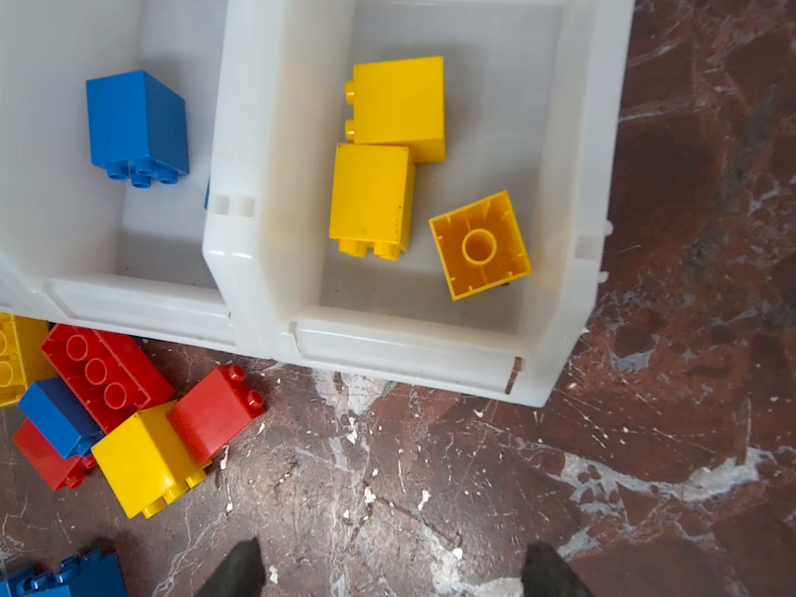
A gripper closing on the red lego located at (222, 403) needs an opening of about 1.7in.
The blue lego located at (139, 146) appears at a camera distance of 8.2in.
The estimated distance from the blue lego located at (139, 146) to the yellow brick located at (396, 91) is 4.9in.
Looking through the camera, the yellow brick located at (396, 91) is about 7.4in away.
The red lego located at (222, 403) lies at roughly 8.8in from the camera.
